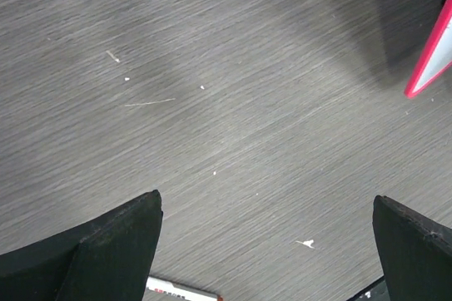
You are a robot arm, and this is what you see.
Q: Does the TCP fall short of the marker located at [161, 286] after 2 inches along its heading? True or false?
A: False.
Q: How far to the side of the end effector does the marker located at [161, 286] lie in inches?
A: Left: 3.7 inches.
